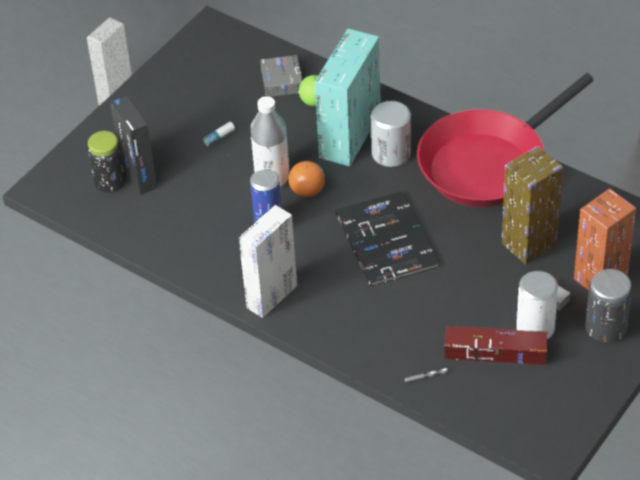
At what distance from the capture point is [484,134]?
3591mm

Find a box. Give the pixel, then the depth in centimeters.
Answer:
[604, 237], 319.3 centimeters

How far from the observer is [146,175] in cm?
349.6

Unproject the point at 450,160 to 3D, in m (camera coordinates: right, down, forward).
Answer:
(0.250, -0.152, 3.549)

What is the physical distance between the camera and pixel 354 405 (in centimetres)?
428.0

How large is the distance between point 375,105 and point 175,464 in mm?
1062

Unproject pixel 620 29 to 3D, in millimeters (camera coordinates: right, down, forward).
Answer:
(827, -579, 5098)

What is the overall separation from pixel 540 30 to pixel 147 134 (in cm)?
196.0

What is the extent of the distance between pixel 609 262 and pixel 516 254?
0.197 meters

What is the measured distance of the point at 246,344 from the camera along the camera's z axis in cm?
441.3

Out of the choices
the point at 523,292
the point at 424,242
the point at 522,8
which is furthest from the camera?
the point at 522,8

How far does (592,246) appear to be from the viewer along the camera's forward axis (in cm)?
323.8

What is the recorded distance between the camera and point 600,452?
4.165 metres

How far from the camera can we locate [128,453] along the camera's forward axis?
421.5 centimetres

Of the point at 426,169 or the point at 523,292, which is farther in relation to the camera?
the point at 426,169

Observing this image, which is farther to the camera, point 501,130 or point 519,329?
point 501,130

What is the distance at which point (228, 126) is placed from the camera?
3615 mm

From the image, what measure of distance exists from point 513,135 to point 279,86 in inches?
18.76
